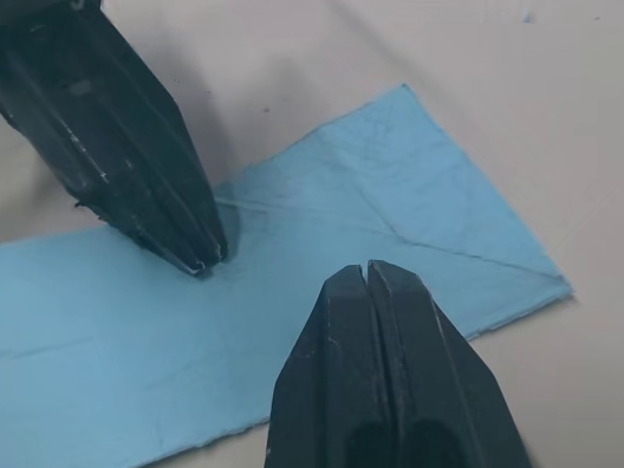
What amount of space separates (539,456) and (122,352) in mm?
88

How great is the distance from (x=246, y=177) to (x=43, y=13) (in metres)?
0.061

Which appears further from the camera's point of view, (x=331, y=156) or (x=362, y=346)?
(x=331, y=156)

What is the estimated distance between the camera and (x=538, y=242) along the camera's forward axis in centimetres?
10.1

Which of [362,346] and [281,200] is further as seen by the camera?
[281,200]

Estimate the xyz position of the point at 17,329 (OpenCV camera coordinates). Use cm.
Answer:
(-6.9, 2.2, 11.1)

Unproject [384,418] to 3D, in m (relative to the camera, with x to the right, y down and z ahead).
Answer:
(0.009, 0.024, 0.059)

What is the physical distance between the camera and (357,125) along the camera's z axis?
130mm

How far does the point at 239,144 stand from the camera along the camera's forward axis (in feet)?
0.456

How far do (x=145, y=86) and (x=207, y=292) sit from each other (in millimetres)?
51

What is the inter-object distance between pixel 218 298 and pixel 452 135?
75mm

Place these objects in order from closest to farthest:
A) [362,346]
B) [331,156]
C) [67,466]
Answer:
[362,346], [67,466], [331,156]

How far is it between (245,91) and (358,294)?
10.3 centimetres

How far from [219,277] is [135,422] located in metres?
0.036

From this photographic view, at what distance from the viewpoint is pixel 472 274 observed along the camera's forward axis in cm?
10.1

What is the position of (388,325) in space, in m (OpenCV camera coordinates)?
(0.012, 0.014, 0.070)

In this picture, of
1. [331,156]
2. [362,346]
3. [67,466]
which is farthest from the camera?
[331,156]

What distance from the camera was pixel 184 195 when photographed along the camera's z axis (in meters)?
0.107

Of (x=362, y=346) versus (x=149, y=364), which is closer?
(x=362, y=346)

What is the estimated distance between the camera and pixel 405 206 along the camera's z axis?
0.113m

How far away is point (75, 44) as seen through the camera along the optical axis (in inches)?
4.31

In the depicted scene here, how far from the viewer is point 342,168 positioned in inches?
4.80

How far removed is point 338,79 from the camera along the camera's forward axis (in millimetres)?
151
